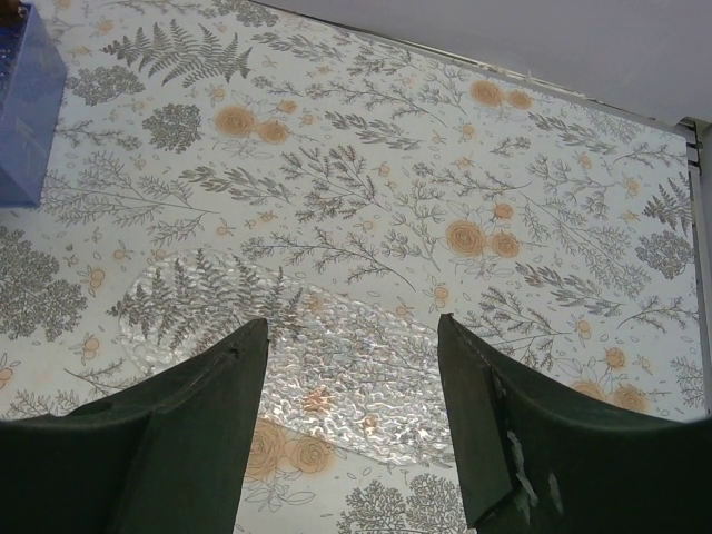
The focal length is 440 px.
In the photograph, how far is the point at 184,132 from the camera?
0.434m

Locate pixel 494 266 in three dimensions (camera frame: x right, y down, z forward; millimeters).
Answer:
(133, -5, 419)

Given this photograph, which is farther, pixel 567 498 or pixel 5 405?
pixel 5 405

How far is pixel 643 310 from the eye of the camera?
422mm

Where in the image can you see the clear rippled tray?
[335, 366]

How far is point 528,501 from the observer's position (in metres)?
0.072

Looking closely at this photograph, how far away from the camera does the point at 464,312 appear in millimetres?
396

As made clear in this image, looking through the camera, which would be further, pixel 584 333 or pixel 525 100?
pixel 525 100

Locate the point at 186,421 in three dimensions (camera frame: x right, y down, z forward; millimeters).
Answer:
(-31, 27, 79)

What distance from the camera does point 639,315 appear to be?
0.418 m

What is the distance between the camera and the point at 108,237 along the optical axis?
14.92 inches

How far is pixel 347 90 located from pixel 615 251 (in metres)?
0.333

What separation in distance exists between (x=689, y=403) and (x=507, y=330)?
0.576 feet

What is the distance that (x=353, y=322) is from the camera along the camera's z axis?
0.378 metres

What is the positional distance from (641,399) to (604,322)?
0.242 ft

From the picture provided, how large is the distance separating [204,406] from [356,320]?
29.2cm

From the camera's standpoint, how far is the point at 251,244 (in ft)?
1.295

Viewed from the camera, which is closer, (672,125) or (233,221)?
(233,221)
